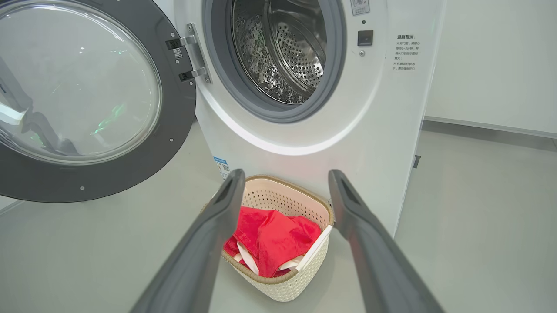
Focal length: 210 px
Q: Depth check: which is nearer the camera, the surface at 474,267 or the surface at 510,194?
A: The surface at 474,267.
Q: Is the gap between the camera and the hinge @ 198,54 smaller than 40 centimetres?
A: Nope.
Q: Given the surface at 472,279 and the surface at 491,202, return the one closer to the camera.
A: The surface at 472,279.
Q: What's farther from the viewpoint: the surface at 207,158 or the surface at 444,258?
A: The surface at 207,158.
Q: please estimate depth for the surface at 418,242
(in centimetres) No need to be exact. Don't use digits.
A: Fifty-four centimetres.
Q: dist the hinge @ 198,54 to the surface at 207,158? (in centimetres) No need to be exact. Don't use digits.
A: Sixty-six centimetres.
